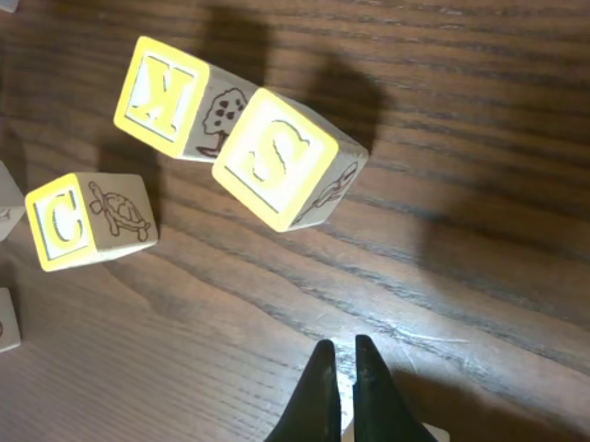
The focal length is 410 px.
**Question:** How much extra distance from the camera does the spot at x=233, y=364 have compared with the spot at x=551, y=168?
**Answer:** 0.053 meters.

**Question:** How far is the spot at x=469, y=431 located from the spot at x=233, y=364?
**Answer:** 0.088 meters.

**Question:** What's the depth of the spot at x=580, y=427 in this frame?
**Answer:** 0.110 meters.

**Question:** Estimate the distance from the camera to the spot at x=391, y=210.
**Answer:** 0.131 meters.

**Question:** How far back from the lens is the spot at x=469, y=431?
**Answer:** 0.124 meters.

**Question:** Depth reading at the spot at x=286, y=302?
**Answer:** 0.151 meters.

